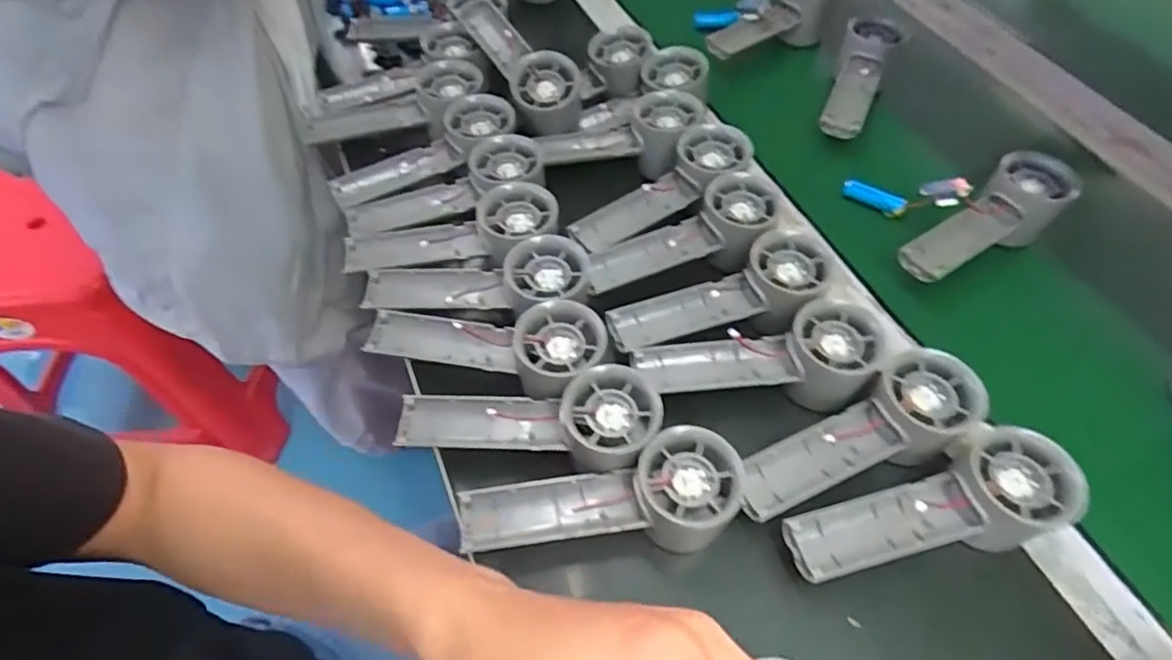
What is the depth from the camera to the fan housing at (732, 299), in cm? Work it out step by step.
Edges: (621, 352), (823, 252)
Actual size across the line of sight: about 15.9 cm
Size in the image = sqrt((823 - 621)^2 + (352 - 252)^2) = 225 px
Focal length: about 620 px
Distance = focal length * actual size / size in the image = 620 * 15.9 / 225 = 43.8 cm
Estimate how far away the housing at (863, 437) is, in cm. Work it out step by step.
Edges: (752, 518), (969, 367)
Actual size across the line of sight: about 16.4 cm
Size in the image = sqrt((969 - 752)^2 + (518 - 367)^2) = 264 px
Distance = focal length * actual size / size in the image = 620 * 16.4 / 264 = 38.5 cm
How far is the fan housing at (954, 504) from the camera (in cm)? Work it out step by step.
Edges: (796, 568), (1070, 456)
Actual size across the line of sight: about 17.4 cm
Size in the image = sqrt((1070 - 796)^2 + (568 - 456)^2) = 296 px
Distance = focal length * actual size / size in the image = 620 * 17.4 / 296 = 36.4 cm
